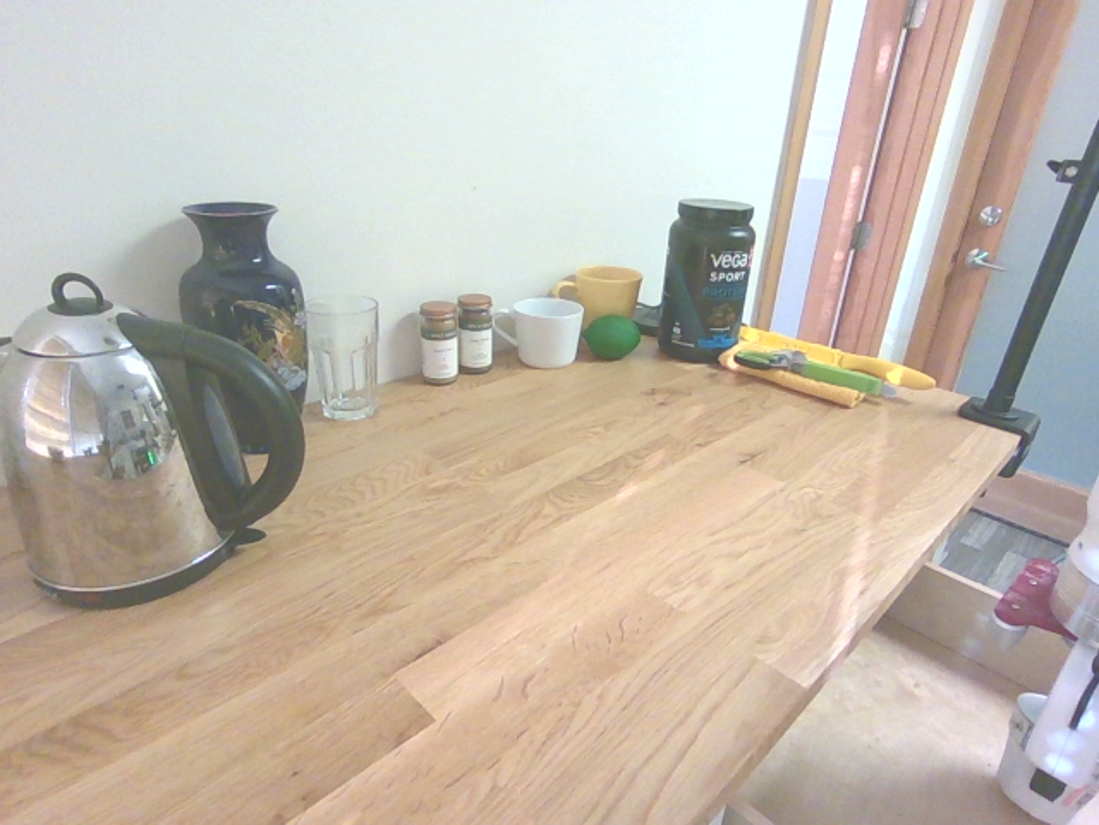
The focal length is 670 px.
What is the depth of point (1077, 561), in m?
0.476
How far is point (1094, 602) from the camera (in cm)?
46.1
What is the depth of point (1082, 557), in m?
0.472
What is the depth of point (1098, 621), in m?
0.461
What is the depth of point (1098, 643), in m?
0.463
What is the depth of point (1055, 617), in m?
0.495
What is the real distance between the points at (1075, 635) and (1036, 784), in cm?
17.2
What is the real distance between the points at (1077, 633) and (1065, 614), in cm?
1.4
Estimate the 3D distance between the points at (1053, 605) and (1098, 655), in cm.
5.7
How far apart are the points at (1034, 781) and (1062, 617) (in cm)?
17.3
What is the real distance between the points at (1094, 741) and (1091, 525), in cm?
14.1
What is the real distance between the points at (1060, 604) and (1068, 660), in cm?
4.3
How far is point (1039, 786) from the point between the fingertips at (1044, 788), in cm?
1.1
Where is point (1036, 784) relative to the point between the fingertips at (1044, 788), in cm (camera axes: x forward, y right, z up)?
-0.4, -1.0, 0.5
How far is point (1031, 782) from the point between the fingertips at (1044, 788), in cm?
1.3
